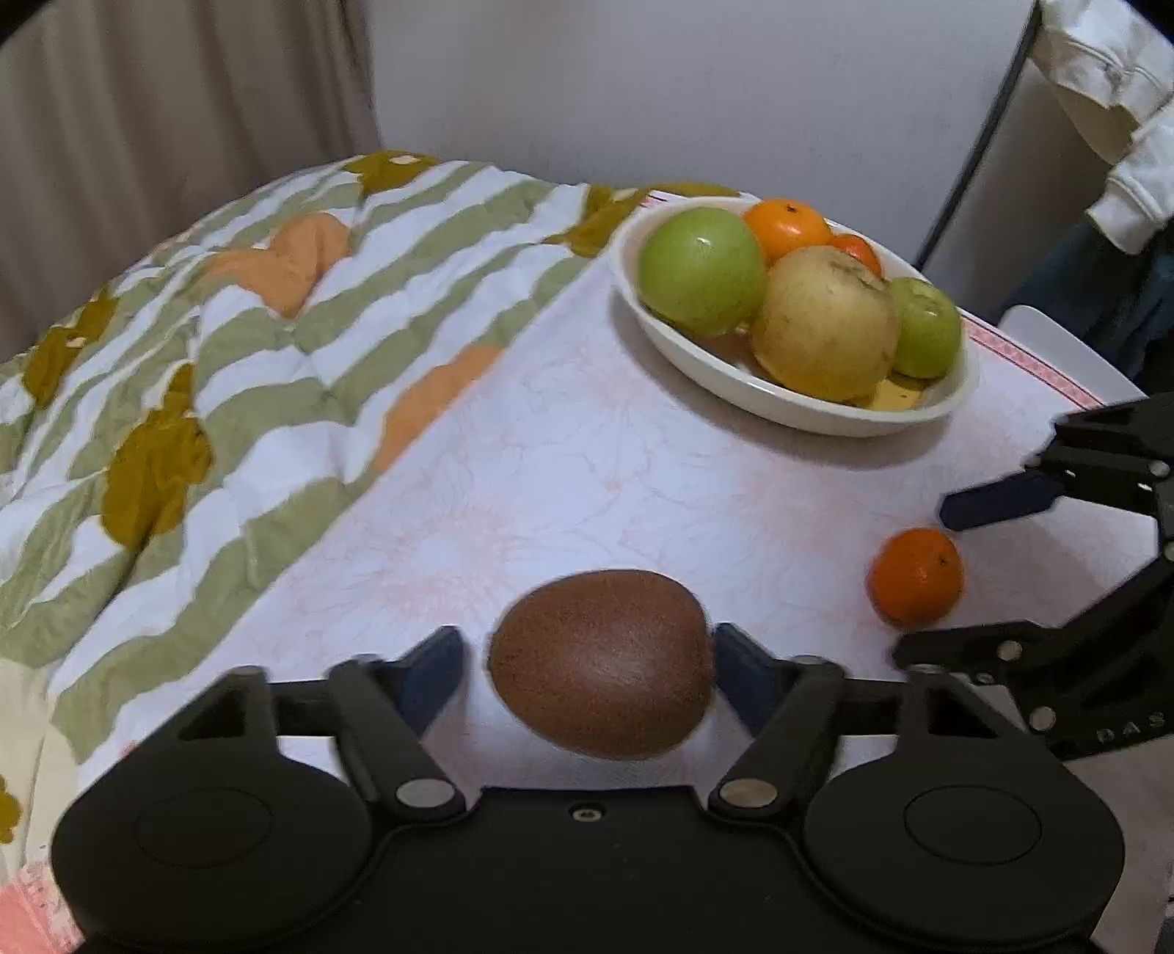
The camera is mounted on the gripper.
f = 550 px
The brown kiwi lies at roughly 130mm from the camera.
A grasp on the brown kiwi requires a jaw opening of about 59mm.
